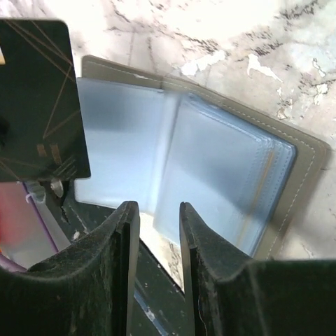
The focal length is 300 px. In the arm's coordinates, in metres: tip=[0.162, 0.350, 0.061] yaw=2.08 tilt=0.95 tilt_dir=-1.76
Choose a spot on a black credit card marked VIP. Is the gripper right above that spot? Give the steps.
Black credit card marked VIP: pixel (4, 98)
Going straight down, the gripper lands at: (206, 188)
Error right in the picture ≈ -0.029 m
Error up in the picture ≈ 0.055 m
Picture right, in the arm's axes = (cos(yaw), sin(yaw)) = (cos(2.08), sin(2.08)) = (-0.487, 0.873)
Picture up, in the arm's axes = (-sin(yaw), cos(yaw)) = (-0.873, -0.487)
Move = error right × picture right + error up × picture up = -0.029 × (-0.487, 0.873) + 0.055 × (-0.873, -0.487) = (-0.034, -0.052) m
Target = tip + move = (0.162, 0.350) + (-0.034, -0.052) = (0.128, 0.298) m
Length of the move = √((-0.034)² + (-0.052)²) = 0.062 m
Lined up (within 0.02 m)? 0.062 ≥ 0.02, so no
